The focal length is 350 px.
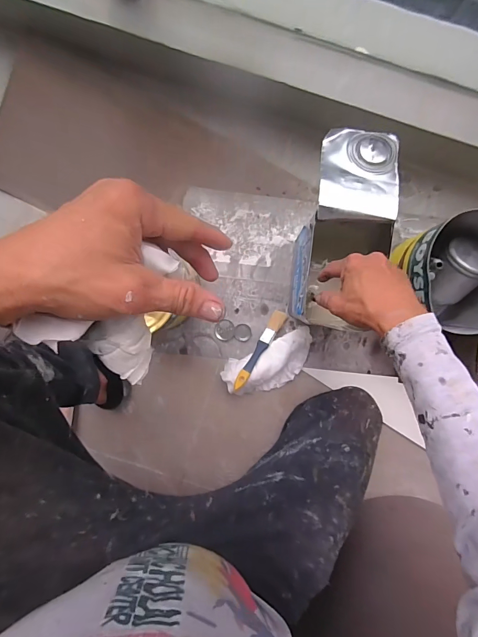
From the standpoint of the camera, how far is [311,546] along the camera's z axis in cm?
46.2

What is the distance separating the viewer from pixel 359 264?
1.272 ft

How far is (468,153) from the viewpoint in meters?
0.628

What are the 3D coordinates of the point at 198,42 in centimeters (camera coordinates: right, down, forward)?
(-6.6, -45.1, 59.5)

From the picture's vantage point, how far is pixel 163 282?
21.1 cm

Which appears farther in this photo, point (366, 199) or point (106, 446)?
point (106, 446)

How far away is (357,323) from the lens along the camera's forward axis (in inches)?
14.89

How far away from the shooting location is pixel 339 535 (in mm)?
490

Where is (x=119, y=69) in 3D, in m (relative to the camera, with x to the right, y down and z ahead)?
(-0.231, -0.481, 0.703)

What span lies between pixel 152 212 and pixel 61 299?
6.9 cm

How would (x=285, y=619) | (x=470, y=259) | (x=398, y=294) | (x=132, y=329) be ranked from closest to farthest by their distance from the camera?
(x=132, y=329), (x=398, y=294), (x=285, y=619), (x=470, y=259)

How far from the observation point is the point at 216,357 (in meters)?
0.710

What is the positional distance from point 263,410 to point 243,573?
0.997 feet

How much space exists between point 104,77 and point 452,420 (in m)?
0.826

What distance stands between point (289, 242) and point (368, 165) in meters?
0.250

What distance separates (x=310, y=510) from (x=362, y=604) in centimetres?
27.8

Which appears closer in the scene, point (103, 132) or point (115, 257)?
point (115, 257)

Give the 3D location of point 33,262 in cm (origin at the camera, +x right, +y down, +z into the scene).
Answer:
(-10.6, -2.9, 18.4)

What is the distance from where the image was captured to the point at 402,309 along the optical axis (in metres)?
0.350

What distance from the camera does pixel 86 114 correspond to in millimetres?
734

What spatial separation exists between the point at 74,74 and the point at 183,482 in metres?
0.834

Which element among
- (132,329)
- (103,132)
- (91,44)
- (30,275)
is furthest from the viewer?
(103,132)
